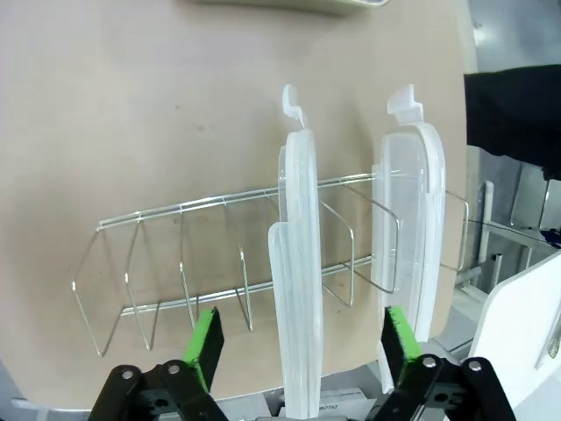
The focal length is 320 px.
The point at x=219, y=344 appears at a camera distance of 13.3 cm.
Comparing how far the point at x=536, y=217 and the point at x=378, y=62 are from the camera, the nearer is the point at x=378, y=62.
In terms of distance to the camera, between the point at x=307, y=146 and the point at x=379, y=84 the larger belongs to the point at x=379, y=84.
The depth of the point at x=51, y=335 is 25.7 cm.
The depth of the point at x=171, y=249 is 27.2 cm.
